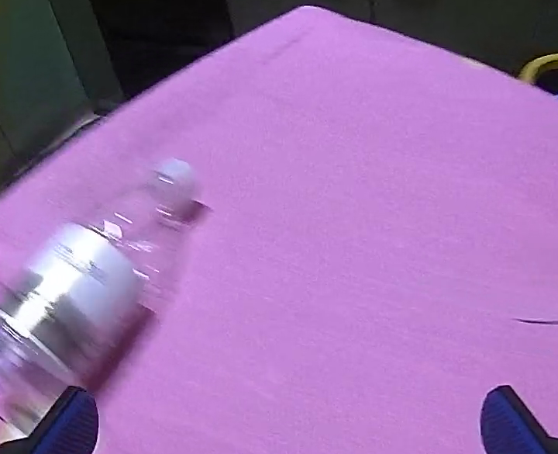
- What depth does the camera see the spot at pixel (61, 239) at?
- The camera is 243 mm from the spot at pixel (61, 239).
- So which is further, the plastic bottle seen at (91, 287) or the pink-clothed desk seen at (370, 296)?
- My answer is the pink-clothed desk.
- What's the distance to the spot at pixel (540, 17) from the camera position?
- Roughly 691 mm.
